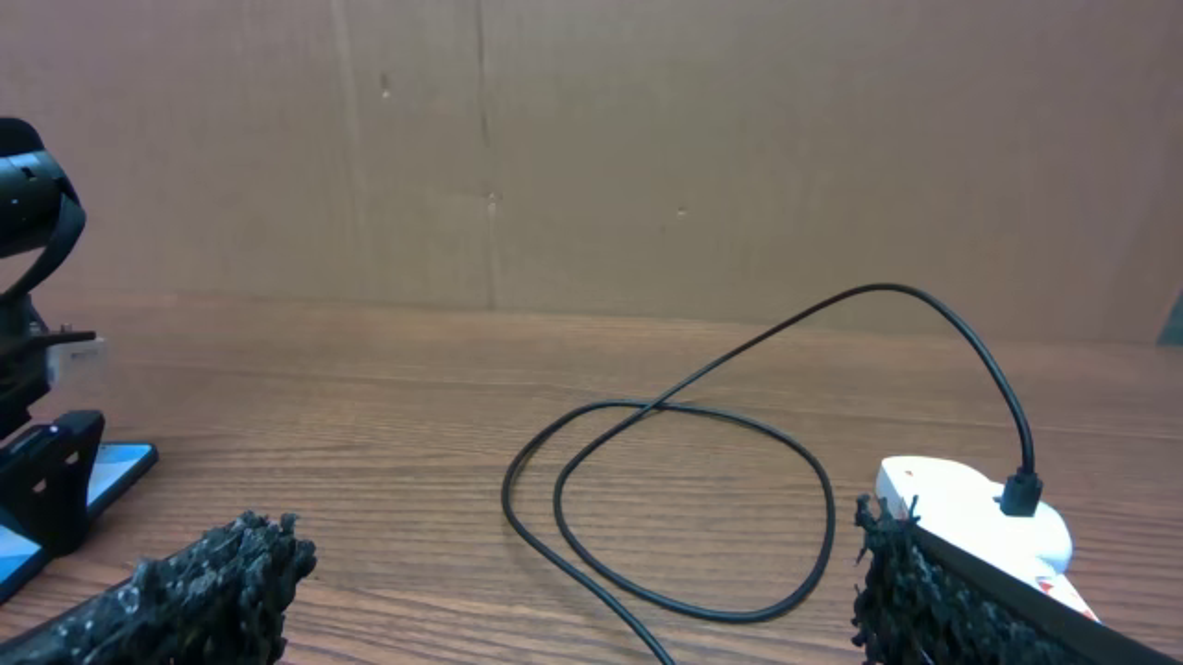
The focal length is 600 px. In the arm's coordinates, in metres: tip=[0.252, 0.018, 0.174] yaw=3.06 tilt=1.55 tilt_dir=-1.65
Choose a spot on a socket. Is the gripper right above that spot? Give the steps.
Socket: pixel (971, 518)
Spot straight below the gripper: below the image
Error right in the image ≈ 0.184 m
Error up in the image ≈ 0.147 m
Image right, in the arm's axes = (cos(yaw), sin(yaw)) = (cos(3.06), sin(3.06)) = (-0.997, 0.082)
Image up, in the arm's axes = (-sin(yaw), cos(yaw)) = (-0.082, -0.997)
Move = error right × image right + error up × image up = 0.184 × (-0.997, 0.082) + 0.147 × (-0.082, -0.997) = (-0.196, -0.131) m
New position = tip + move = (0.252, 0.018) + (-0.196, -0.131) = (0.056, -0.113) m
Length of the move = √((-0.196)² + (-0.131)²) = 0.236 m
Lined up (within 0.02 m)? 0.236 ≥ 0.02, so no
